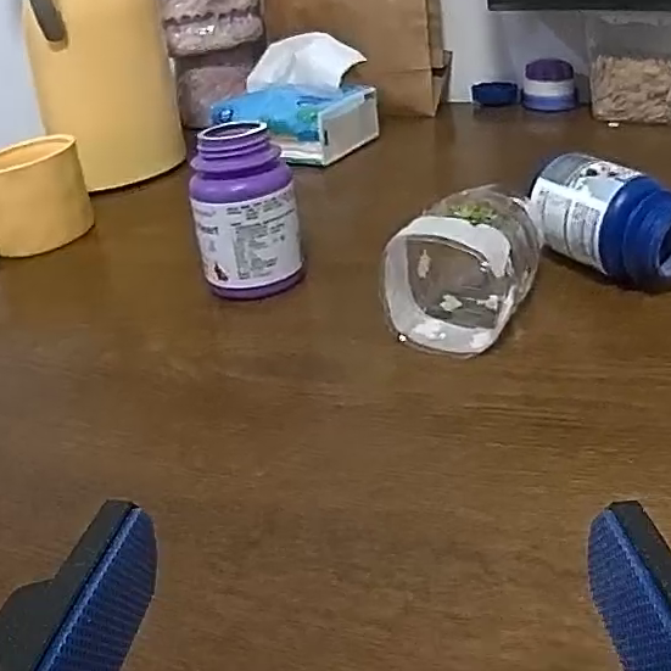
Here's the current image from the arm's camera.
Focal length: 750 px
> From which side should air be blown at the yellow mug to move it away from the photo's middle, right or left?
right
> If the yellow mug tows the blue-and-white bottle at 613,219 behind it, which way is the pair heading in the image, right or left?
left
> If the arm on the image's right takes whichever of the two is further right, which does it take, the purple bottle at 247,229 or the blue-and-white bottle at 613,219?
the blue-and-white bottle
